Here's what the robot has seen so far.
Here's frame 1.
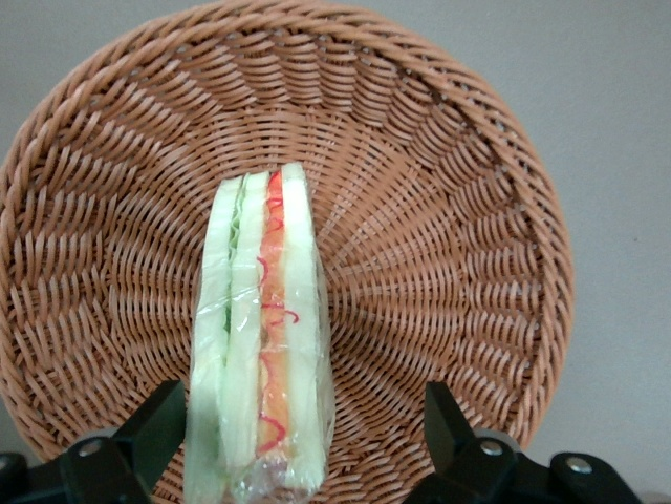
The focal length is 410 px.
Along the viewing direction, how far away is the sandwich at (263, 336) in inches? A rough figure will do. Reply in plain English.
The sandwich at (263, 336) has a depth from the camera of 6 inches.
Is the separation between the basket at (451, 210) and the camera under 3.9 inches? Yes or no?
No.
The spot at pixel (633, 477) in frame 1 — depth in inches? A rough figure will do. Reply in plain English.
The camera sees the spot at pixel (633, 477) in frame 1 at a depth of 11 inches.
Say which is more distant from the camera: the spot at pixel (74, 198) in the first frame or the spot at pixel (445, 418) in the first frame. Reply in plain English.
Between the spot at pixel (74, 198) in the first frame and the spot at pixel (445, 418) in the first frame, the greater distance from the camera belongs to the spot at pixel (74, 198) in the first frame.
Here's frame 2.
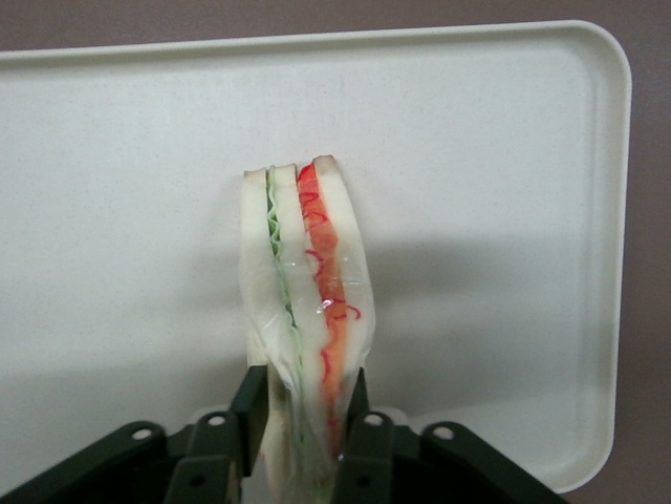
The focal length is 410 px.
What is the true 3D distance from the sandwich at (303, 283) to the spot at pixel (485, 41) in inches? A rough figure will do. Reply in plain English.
As the crow flies, the sandwich at (303, 283) to the spot at pixel (485, 41) is 6 inches.
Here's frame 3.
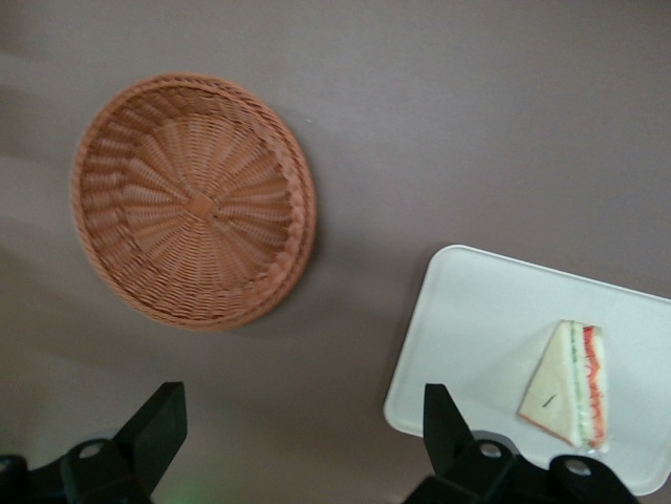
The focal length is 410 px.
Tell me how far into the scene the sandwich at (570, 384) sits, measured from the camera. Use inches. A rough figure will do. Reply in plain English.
From the viewpoint of this photo, the sandwich at (570, 384) is 18 inches away.
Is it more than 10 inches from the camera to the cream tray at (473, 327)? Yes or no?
Yes.
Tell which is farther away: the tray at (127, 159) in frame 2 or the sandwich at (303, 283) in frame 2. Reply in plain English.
Seen from the camera, of the tray at (127, 159) in frame 2 and the sandwich at (303, 283) in frame 2 the further one is the tray.
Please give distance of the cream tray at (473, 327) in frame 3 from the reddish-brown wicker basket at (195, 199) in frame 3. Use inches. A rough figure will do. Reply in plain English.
Going straight from the cream tray at (473, 327) in frame 3 to the reddish-brown wicker basket at (195, 199) in frame 3 covers 15 inches.
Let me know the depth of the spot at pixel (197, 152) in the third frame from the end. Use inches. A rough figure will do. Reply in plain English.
The camera is separated from the spot at pixel (197, 152) in the third frame from the end by 9 inches.
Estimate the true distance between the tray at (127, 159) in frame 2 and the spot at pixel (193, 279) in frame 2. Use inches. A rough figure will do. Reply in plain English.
In the real scene, the tray at (127, 159) in frame 2 and the spot at pixel (193, 279) in frame 2 are separated by 3 inches, point to point.
